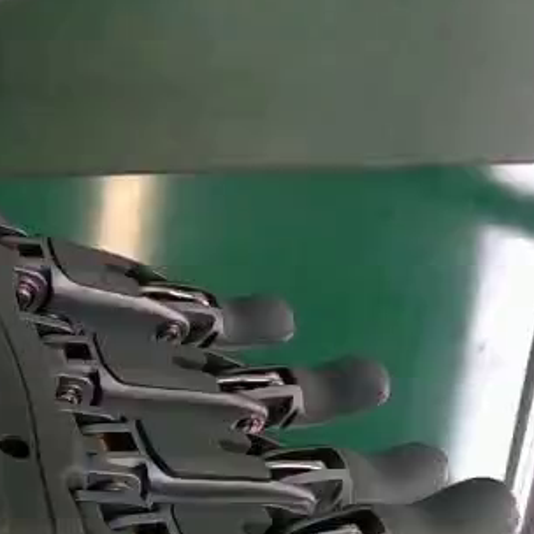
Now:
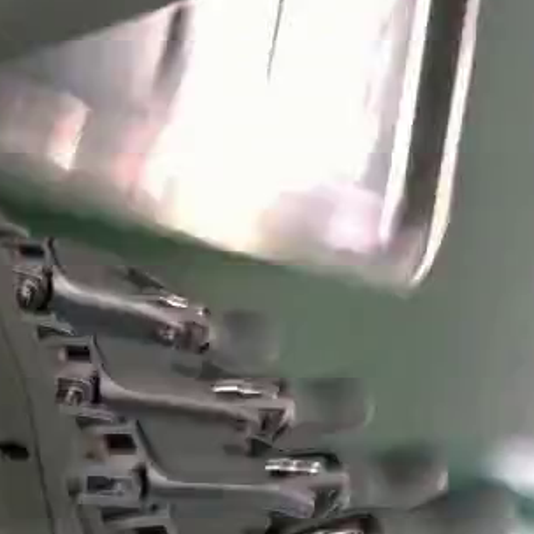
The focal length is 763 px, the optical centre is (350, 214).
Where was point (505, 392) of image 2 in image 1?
[520, 103]
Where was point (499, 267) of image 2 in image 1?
out of view
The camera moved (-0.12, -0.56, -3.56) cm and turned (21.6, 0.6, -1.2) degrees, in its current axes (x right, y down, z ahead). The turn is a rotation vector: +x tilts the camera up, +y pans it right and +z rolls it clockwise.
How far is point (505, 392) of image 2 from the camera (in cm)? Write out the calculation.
Same point in image 1: (520, 103)
Lens distortion: small
With the camera's turn undone = (520, 103) rotated by (-21.6, -0.6, 1.2) degrees = (514, 398)
Shift in x = 514 − 505 = 9 px, too small to triangulate
Depth ≈ 56.4 cm
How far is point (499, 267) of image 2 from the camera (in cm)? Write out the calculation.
Same point in image 1: out of view, so can't triangulate
Depth ≈ 55.0 cm
